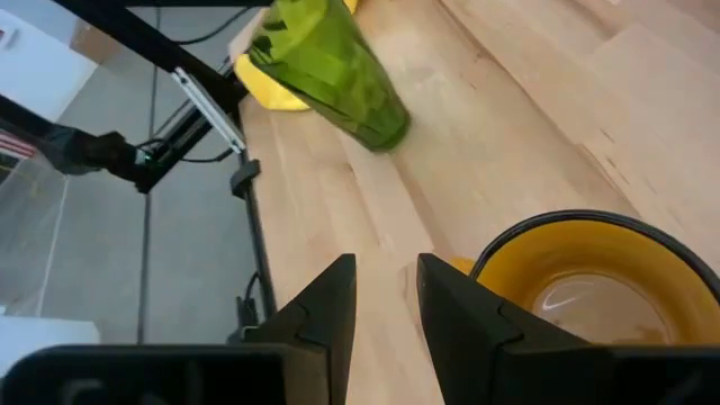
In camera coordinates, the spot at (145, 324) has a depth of 209 cm.
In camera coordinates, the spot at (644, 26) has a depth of 29 cm.
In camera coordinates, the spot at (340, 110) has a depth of 33 cm.
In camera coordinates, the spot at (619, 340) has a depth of 23 cm.
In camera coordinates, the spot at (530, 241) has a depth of 20 cm.
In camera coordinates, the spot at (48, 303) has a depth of 298 cm.
